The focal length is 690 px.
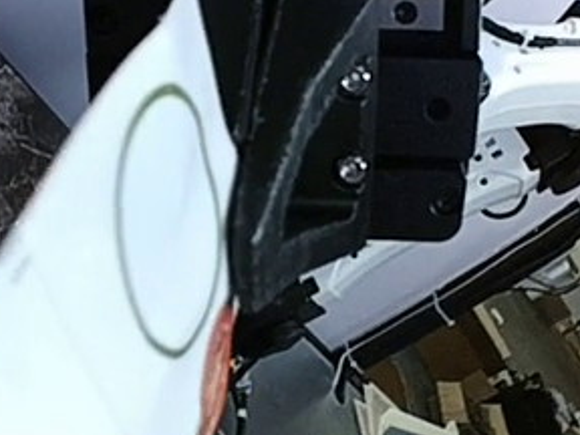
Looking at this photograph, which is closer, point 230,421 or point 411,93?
point 411,93

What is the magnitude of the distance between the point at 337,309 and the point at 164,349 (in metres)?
0.763

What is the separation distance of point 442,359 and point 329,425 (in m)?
3.120

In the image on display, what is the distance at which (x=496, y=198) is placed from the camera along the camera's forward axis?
49.3cm

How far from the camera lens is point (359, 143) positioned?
154 millimetres

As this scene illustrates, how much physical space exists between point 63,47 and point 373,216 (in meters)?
0.589

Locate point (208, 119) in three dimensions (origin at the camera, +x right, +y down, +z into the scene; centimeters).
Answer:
(-1.1, -1.3, 9.4)

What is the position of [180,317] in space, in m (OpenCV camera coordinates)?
(-0.013, 0.012, 0.083)

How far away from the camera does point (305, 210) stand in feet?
0.509

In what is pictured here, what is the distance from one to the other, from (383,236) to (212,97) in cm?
9.4

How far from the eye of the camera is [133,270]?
70 millimetres

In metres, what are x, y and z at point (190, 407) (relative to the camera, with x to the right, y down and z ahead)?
(-0.012, 0.024, 0.084)

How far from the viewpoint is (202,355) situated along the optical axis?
9.0 cm

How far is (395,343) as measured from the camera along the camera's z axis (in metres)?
0.832

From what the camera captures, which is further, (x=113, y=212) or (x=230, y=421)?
(x=230, y=421)

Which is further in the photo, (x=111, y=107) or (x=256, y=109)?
(x=256, y=109)

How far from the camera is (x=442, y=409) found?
3.604 meters

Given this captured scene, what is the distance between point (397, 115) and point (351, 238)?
1.33 inches

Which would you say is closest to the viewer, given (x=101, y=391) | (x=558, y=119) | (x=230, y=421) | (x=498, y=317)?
(x=101, y=391)

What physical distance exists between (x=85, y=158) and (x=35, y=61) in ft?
2.245

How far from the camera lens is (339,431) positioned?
764 mm

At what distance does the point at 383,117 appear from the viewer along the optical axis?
171 millimetres

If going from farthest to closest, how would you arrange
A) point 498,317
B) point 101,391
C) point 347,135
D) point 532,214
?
point 498,317 > point 532,214 > point 347,135 > point 101,391
